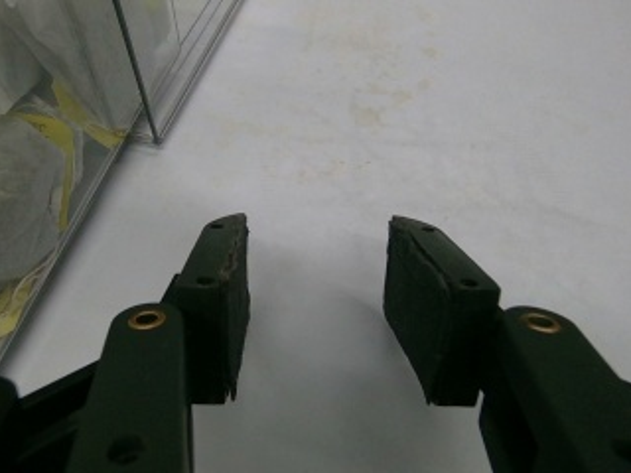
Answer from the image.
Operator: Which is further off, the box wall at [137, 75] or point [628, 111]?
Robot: point [628, 111]
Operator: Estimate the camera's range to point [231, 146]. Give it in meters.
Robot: 0.145
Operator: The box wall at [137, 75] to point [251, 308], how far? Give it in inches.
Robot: 2.8
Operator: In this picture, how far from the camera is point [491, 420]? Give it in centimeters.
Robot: 6.9
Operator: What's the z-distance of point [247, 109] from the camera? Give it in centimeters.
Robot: 15.5
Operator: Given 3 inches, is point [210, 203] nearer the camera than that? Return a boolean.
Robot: false
